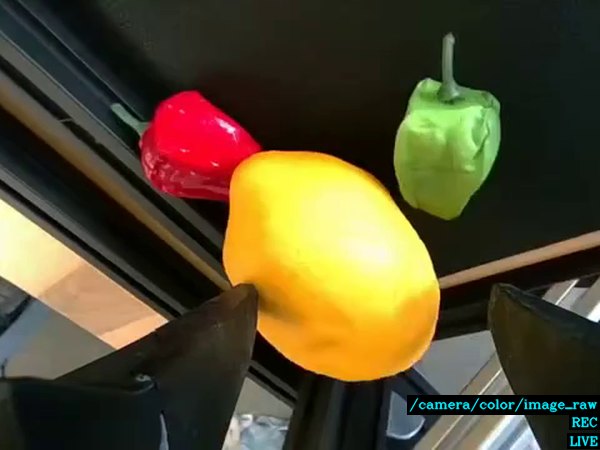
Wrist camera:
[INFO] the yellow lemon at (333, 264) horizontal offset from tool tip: left by 0.8 centimetres
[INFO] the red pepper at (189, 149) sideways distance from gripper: left by 5.2 centimetres
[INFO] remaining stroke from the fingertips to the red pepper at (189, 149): 3.0 centimetres
